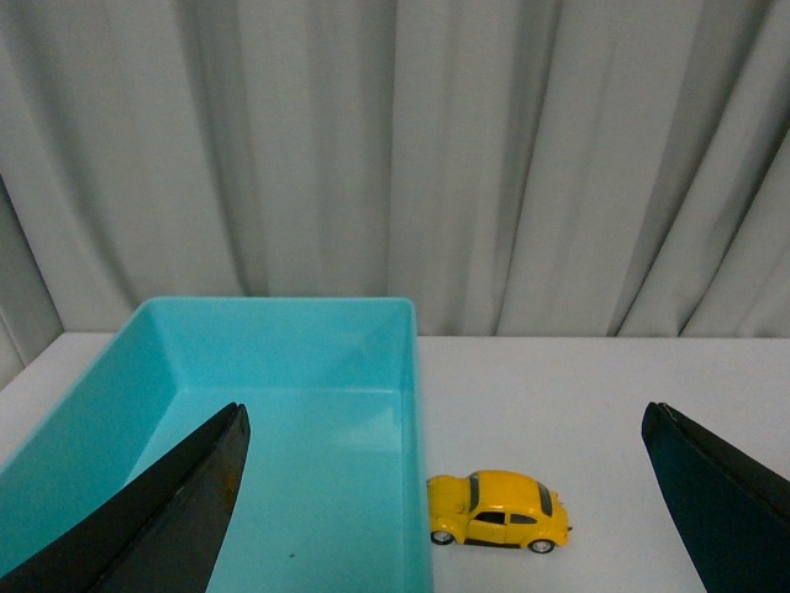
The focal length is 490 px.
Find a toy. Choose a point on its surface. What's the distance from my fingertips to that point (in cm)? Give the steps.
Where the fingertips would meet: at (437, 407), depth ~ 10.2 cm
Toy: at (500, 509), depth ~ 33.5 cm
Forward = object depth - fingertip depth = 33.5 - 10.2 = 23.3 cm
Right of the fingertips ~ 6.4 cm
Down from the fingertips ~ 11.9 cm
Straight-line distance = sqrt(forward**2 + right**2 + down**2) = sqrt(23.3**2 + 6.4**2 + 11.9**2) = 26.9 cm
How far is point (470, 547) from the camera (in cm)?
35.4
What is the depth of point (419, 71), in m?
0.405
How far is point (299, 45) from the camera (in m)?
0.394
